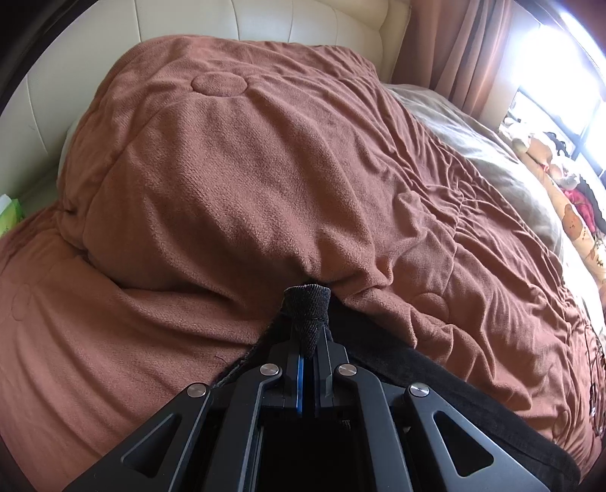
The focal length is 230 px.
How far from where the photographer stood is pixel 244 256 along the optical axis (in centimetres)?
15.3

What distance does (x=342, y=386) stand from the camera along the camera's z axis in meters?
0.071

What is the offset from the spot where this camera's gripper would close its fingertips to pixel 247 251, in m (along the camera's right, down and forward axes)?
(-0.038, -0.042, 0.021)

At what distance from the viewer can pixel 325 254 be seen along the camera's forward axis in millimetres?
175

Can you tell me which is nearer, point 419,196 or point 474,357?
point 474,357

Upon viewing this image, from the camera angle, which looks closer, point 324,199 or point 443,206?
point 324,199

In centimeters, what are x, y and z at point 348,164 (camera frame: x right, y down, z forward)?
(4.3, -9.7, 21.2)

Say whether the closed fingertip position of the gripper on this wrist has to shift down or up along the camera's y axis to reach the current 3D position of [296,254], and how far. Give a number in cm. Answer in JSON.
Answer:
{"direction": "up", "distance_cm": 4.1}

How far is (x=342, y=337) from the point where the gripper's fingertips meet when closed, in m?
0.056

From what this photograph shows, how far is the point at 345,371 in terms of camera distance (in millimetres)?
75

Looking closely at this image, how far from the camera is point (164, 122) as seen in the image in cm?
12.6

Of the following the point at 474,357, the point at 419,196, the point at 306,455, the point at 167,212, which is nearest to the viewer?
the point at 306,455

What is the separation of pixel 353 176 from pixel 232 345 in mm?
187

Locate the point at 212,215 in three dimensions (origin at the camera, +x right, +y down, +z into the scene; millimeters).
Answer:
(-58, -30, 137)

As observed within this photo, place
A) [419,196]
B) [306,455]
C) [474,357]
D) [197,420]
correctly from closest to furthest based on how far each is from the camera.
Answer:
[197,420] < [306,455] < [474,357] < [419,196]

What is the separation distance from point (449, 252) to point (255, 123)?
0.255 metres

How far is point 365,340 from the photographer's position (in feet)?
0.572

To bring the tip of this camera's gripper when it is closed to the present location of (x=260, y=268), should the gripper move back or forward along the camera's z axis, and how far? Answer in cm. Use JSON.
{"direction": "forward", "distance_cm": 2.9}

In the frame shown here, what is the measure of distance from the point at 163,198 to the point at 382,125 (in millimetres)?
343

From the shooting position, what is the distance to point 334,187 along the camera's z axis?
18.1cm

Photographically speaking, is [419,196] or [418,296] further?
[419,196]

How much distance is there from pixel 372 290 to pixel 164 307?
0.528 feet

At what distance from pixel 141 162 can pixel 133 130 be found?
41 millimetres

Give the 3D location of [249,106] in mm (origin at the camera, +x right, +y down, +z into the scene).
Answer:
(-45, -130, 158)

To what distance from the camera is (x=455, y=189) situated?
37.8cm

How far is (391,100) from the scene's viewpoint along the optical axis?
360 millimetres

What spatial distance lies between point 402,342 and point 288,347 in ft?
0.411
